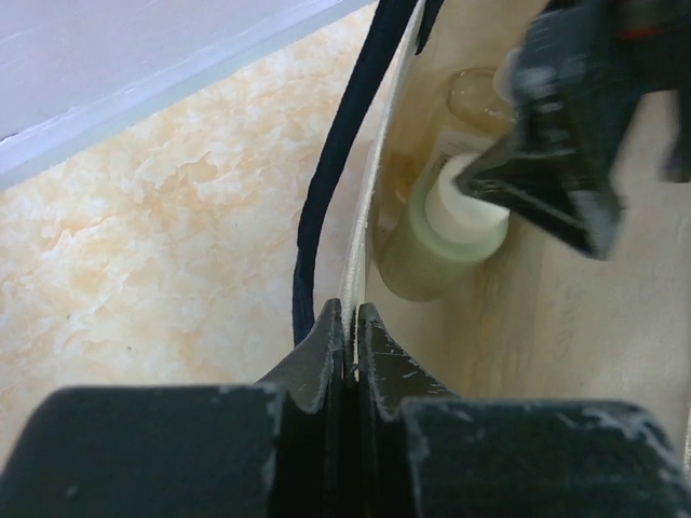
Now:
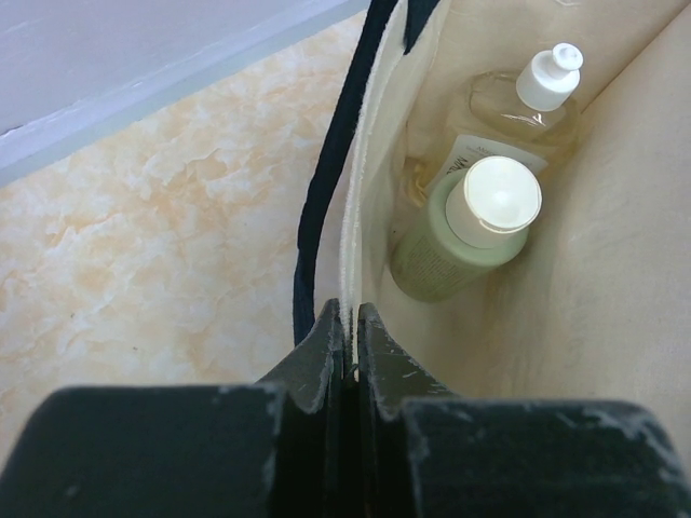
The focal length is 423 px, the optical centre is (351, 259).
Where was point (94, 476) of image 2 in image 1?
on the gripper
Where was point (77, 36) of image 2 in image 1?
[69, 44]
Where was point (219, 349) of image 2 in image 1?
[211, 347]
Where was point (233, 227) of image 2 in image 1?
[224, 228]
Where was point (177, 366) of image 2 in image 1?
[170, 364]
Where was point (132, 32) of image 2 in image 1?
[123, 40]
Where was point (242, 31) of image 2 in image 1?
[232, 36]
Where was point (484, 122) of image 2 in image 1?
[463, 123]
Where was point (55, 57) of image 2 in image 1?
[48, 66]
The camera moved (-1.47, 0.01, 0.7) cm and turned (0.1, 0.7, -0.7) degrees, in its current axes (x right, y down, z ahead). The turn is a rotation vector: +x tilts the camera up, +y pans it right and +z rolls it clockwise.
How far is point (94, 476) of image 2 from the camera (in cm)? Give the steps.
In image 1: it moves with the camera, so can't triangulate
Estimated depth ≈ 3.0 cm
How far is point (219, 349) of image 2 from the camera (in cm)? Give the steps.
In image 1: (211, 347)
Lens distortion: small
Without the rotation = (211, 347) rotated by (-0.1, -0.7, 0.7) degrees = (204, 346)
Parallax in x = 204 - 219 = -15 px
Pixels from centre = 204 - 351 = -147 px
Depth = (focal length * move right - pixels from centre * move ahead) / parallax = (423 * (-1.47) - (-147) * 0.7) / (-15) = (-621.81 - (-102.9)) / (-15) = -518.91 / (-15) = 34.6 cm
